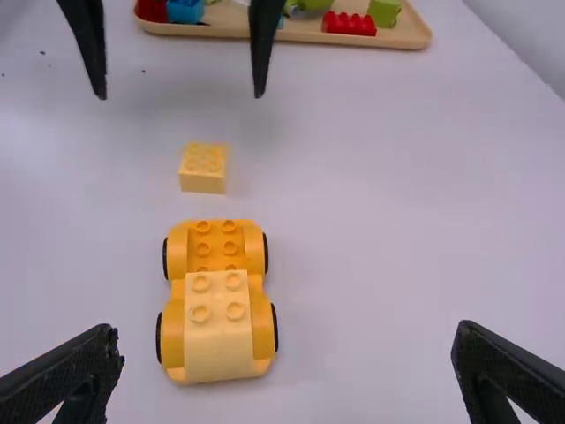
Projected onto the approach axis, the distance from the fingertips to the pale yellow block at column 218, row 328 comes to 2.1 in.
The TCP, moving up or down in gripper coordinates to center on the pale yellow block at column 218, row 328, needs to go 1.8 in down.
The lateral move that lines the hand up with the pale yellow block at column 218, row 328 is 1.2 in left.
